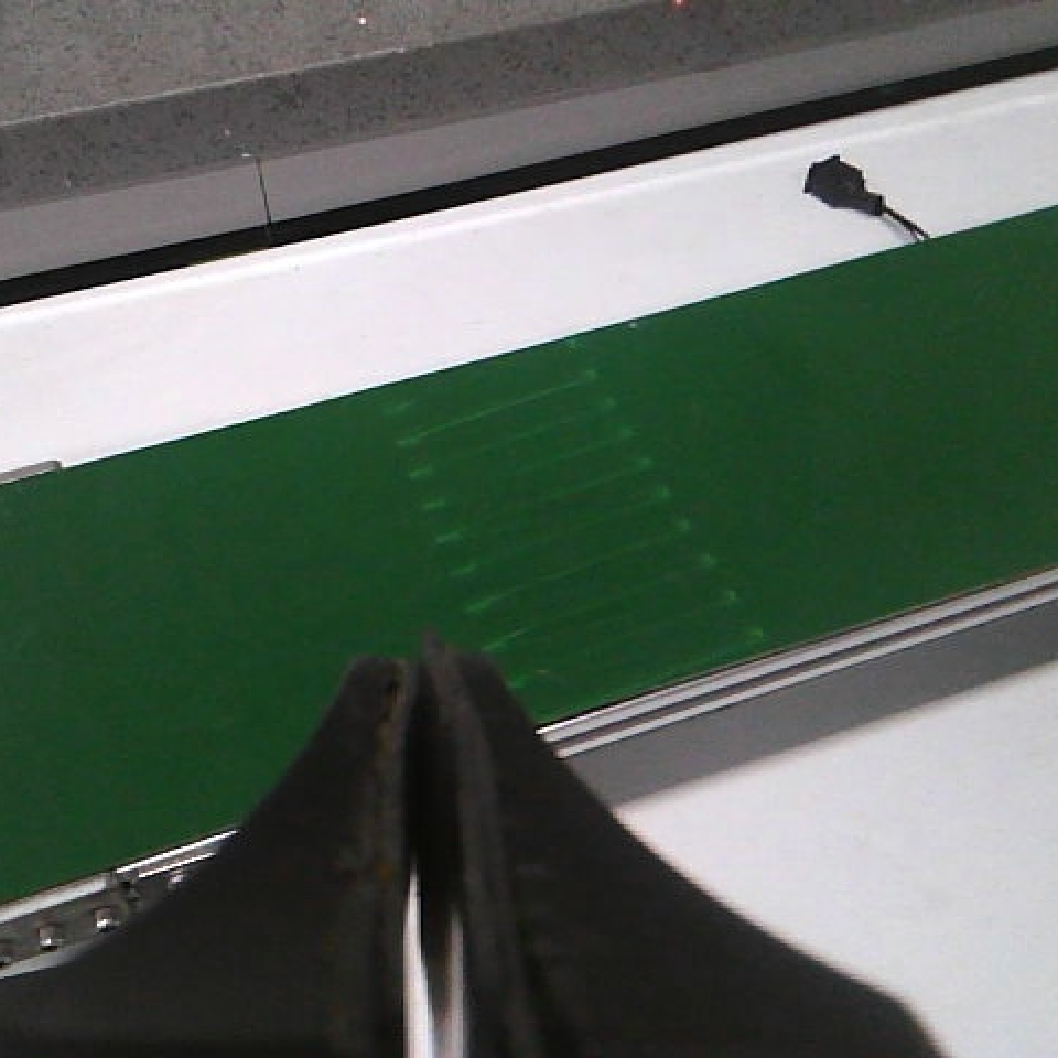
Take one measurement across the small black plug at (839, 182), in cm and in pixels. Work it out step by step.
True size: about 4.3 cm
Edge pixels: (810, 167), (885, 208)
Apparent size = sqrt((885 - 810)^2 + (208 - 167)^2) = 85 px
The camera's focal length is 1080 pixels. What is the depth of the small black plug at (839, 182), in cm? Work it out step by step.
Distance from the camera = focal length * true size / apparent size = 1080 * 4.3 / 85 = 54.6 cm
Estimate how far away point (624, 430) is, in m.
0.378
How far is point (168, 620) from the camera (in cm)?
34.1
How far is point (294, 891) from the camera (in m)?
0.071
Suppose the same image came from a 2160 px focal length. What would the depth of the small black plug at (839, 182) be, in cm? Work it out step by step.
Distance from the camera = focal length * true size / apparent size = 2160 * 4.3 / 85 = 109.3 cm
